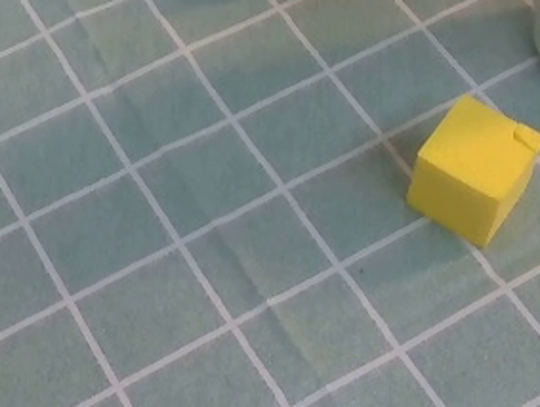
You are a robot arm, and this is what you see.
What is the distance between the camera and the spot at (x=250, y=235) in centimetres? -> 45.7
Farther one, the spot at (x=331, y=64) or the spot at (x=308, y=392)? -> spot at (x=331, y=64)
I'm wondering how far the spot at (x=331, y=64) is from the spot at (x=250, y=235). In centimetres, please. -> 9.1
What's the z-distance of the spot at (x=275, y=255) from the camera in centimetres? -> 45.3
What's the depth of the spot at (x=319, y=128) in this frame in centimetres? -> 48.2
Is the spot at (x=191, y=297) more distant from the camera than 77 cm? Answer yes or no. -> No
